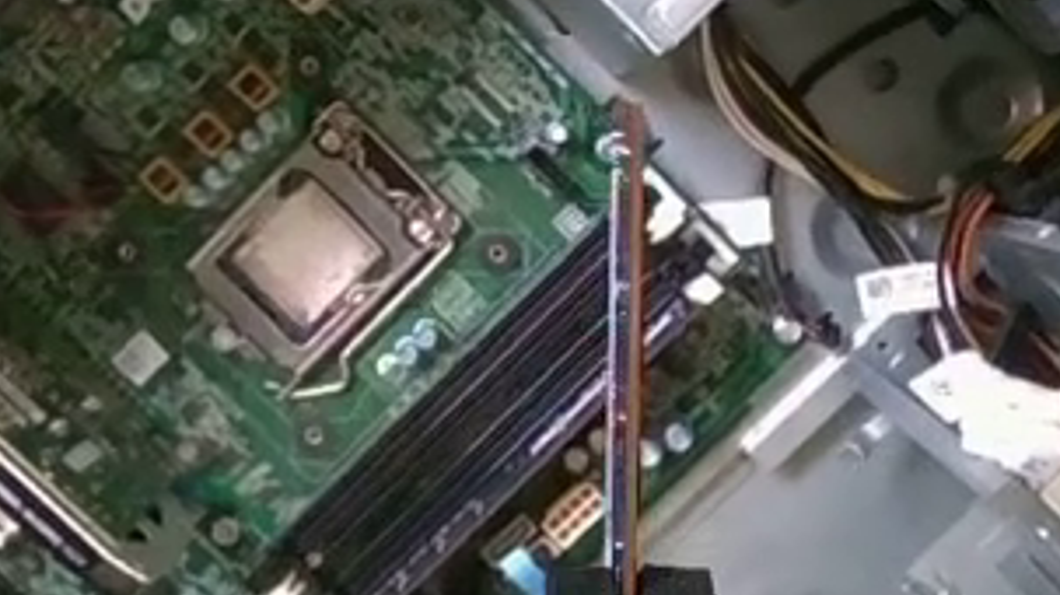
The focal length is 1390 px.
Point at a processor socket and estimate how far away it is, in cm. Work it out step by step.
Pixel: (334, 239)
Endpoints: (239, 330), (407, 162)
Apparent span = sqrt((407 - 239)**2 + (330 - 162)**2) = 238 px
True span ~ 6.7 cm
Distance from the camera = focal length * true span / apparent span = 1390 * 6.7 / 238 = 39.1 cm
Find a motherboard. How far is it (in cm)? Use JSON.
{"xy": [180, 327], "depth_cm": 39.9}
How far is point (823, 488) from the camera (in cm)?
41.7
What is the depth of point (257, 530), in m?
0.404
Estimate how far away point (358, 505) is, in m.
0.397
